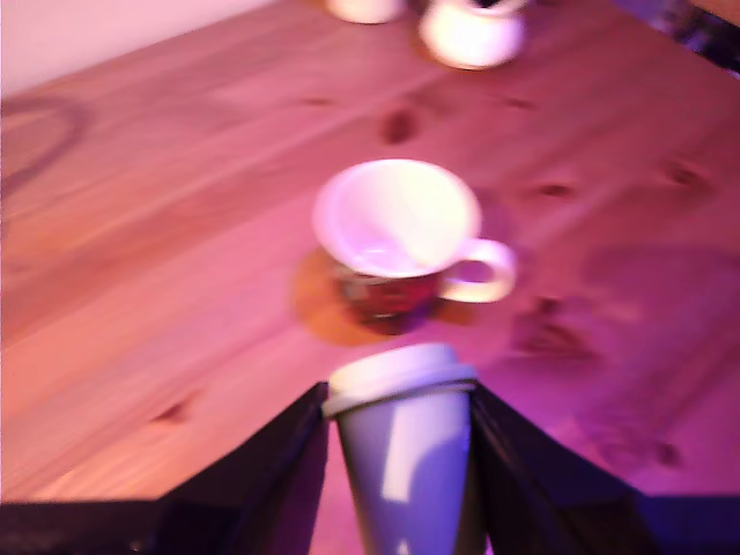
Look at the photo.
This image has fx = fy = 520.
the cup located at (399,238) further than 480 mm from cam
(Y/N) N.
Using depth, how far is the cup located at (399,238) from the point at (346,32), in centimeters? 27.3 cm.
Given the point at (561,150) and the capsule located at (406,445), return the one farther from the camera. The point at (561,150).
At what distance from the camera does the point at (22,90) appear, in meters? 0.441 m.
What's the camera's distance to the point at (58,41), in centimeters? 43.2 cm.
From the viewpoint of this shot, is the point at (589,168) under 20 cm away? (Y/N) N.
